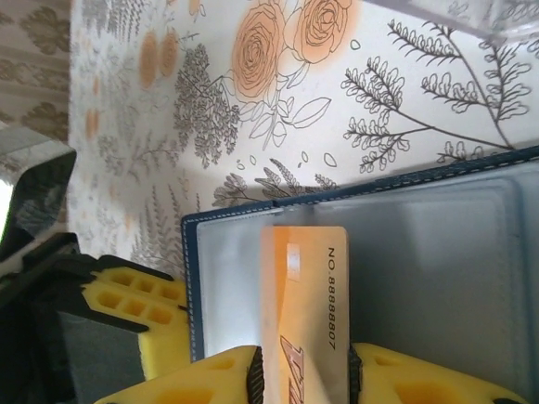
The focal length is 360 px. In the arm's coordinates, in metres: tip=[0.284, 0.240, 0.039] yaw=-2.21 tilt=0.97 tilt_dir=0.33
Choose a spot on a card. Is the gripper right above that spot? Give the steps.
Card: pixel (306, 279)
Where the gripper would land: (315, 357)
Offset right in the picture ≈ -0.004 m
Offset up in the picture ≈ 0.020 m
Picture right, in the arm's axes = (cos(yaw), sin(yaw)) = (cos(-2.21), sin(-2.21)) = (-0.597, -0.803)
Picture up, in the arm's axes = (-sin(yaw), cos(yaw)) = (0.803, -0.597)
Move = offset right × picture right + offset up × picture up = -0.004 × (-0.597, -0.803) + 0.020 × (0.803, -0.597) = (0.018, -0.009) m
Target = tip + move = (0.284, 0.240) + (0.018, -0.009) = (0.302, 0.231) m
Length of the move = √(0.018² + (-0.009)²) = 0.02012 m
Lined up (within 0.02 m)? 0.02012 ≥ 0.02, so no
